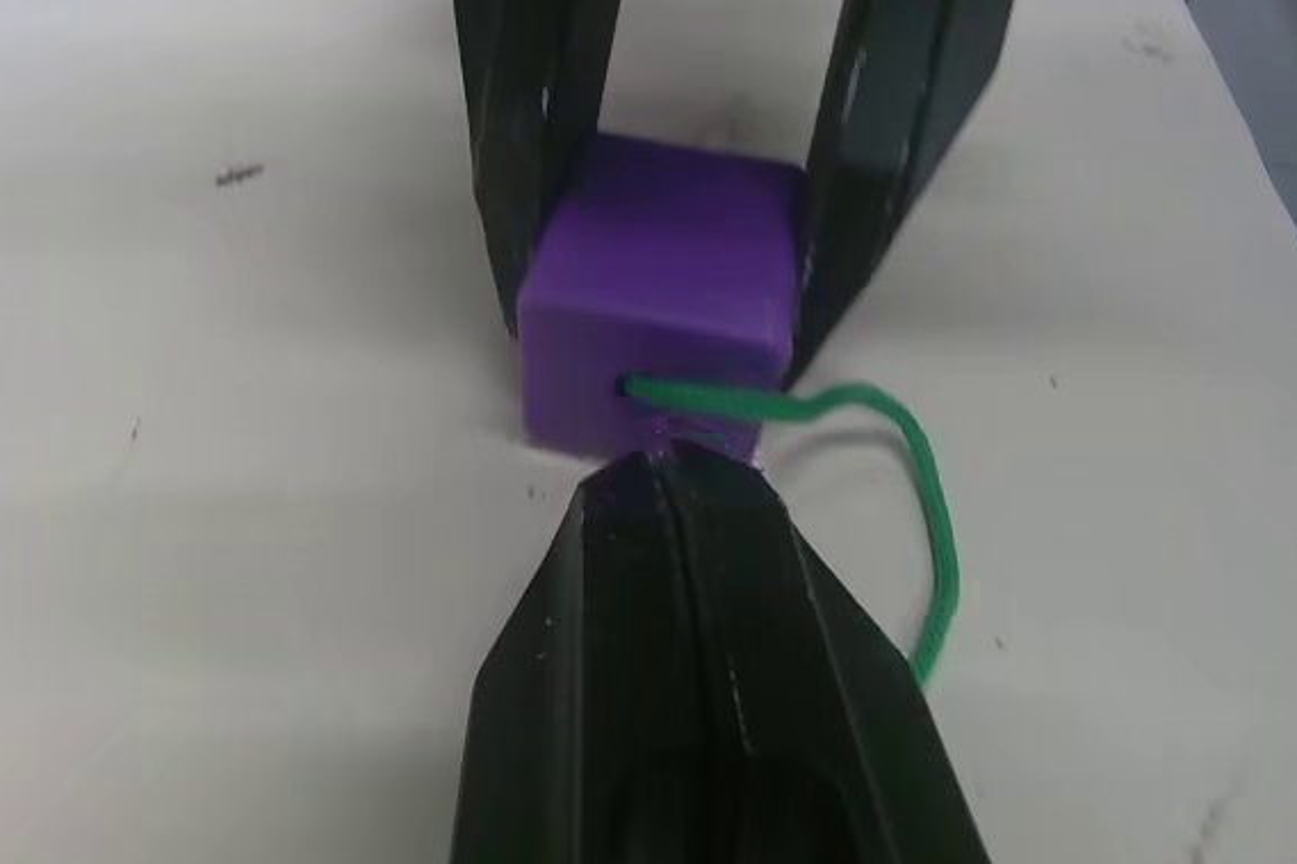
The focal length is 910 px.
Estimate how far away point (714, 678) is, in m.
0.061
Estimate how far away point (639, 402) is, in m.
0.107
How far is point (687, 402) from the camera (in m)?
0.104
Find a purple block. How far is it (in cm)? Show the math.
Pixel: (662, 272)
Endpoints: (525, 284), (791, 322)
Size in pixels = √((791 − 525)² + (322 − 284)²) = 269 px
Real size ≈ 2.9 cm
Distance = focal length × real size / size in pixels = 910 × 2.9 / 269 = 9.8 cm
